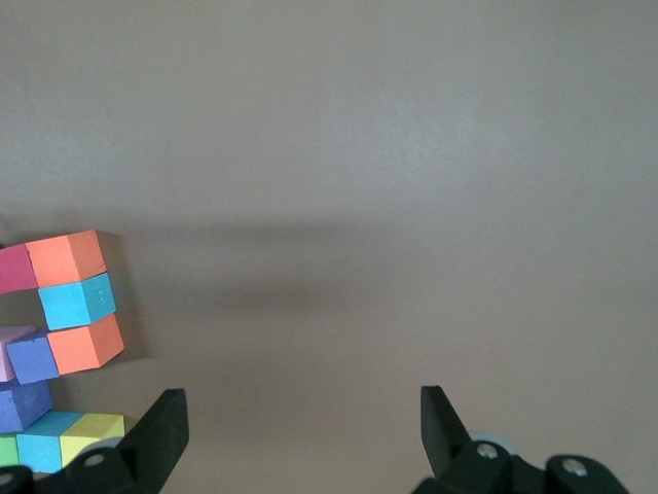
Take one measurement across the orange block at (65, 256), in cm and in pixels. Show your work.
Actual size ~ 6.1 cm
Edges: (61, 236), (71, 282)
Apparent size = sqrt((71 - 61)**2 + (282 - 236)**2) = 47 px
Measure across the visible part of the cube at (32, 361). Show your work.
Actual size ~ 6.2 cm
Edges: (26, 335), (37, 379)
Apparent size = sqrt((37 - 26)**2 + (379 - 335)**2) = 45 px
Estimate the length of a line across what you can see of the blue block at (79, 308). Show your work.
Actual size ~ 5.6 cm
Edges: (73, 283), (83, 324)
Apparent size = sqrt((83 - 73)**2 + (324 - 283)**2) = 42 px
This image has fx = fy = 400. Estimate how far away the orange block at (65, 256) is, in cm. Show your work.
Depth = focal length * actual size / apparent size = 400 * 6.1 / 47 = 51.9 cm
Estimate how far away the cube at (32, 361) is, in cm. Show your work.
Depth = focal length * actual size / apparent size = 400 * 6.2 / 45 = 55.1 cm
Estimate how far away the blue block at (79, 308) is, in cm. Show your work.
Depth = focal length * actual size / apparent size = 400 * 5.6 / 42 = 53.3 cm
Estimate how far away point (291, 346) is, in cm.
57.8
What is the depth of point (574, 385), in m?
0.57
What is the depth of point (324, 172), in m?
0.54
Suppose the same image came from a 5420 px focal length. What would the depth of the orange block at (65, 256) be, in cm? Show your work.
Depth = focal length * actual size / apparent size = 5420 * 6.1 / 47 = 703.4 cm
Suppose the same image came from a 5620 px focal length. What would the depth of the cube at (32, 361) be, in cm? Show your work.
Depth = focal length * actual size / apparent size = 5620 * 6.2 / 45 = 774.3 cm
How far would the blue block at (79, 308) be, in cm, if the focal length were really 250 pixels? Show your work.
Depth = focal length * actual size / apparent size = 250 * 5.6 / 42 = 33.3 cm
